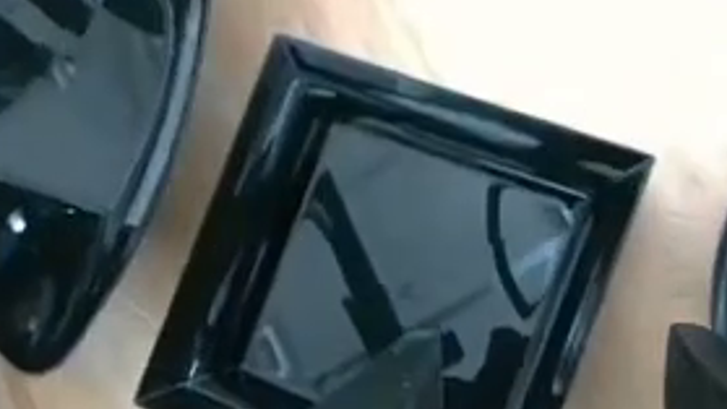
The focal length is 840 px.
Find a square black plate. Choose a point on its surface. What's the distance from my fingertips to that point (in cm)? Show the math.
Where the fingertips would meet: at (546, 357), depth ≈ 10.9 cm
Square black plate: at (418, 209), depth ≈ 13.7 cm
Forward = object depth - fingertip depth = 13.7 - 10.9 = 2.8 cm
Right of the fingertips ≈ -1.8 cm
Down from the fingertips ≈ -1.9 cm
Total distance = √(forward² + right² + down²) = √(2.8² + (-1.8)² + (-1.9)²) = 3.8 cm
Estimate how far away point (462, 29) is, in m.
0.142
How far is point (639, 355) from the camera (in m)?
0.128
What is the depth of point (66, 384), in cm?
15.3
